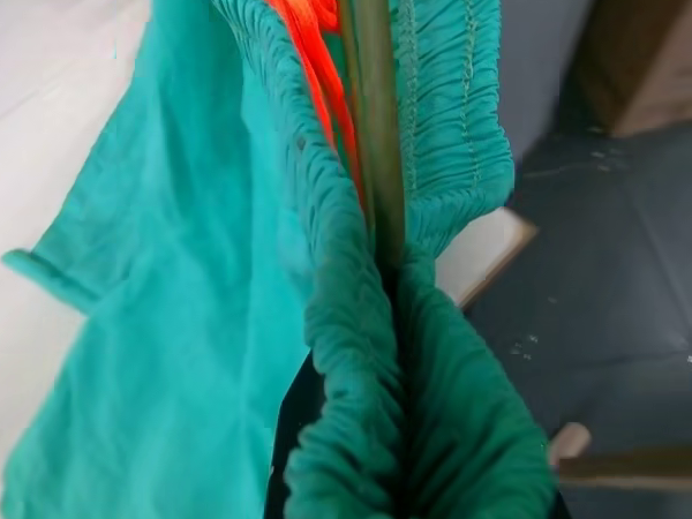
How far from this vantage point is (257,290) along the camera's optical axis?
0.235 m

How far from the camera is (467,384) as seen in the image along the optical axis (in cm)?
6.6

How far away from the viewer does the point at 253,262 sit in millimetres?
244

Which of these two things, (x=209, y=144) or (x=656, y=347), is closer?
(x=209, y=144)

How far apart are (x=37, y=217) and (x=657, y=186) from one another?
117.1 cm

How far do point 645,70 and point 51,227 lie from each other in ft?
3.296

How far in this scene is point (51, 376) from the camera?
0.259 meters

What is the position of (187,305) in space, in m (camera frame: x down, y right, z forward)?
(0.024, -0.083, 0.237)

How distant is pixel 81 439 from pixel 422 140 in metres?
0.215

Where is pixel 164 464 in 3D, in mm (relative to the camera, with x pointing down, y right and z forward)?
(96, -85, 209)

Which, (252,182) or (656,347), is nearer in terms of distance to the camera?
(252,182)

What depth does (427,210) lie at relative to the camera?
0.372 feet

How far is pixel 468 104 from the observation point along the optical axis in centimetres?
13.2

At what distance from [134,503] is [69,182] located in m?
0.229

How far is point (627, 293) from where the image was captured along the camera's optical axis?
0.936m

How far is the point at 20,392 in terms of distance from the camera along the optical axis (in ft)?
0.840

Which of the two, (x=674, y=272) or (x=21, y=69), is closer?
(x=21, y=69)

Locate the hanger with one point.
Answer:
[375, 123]
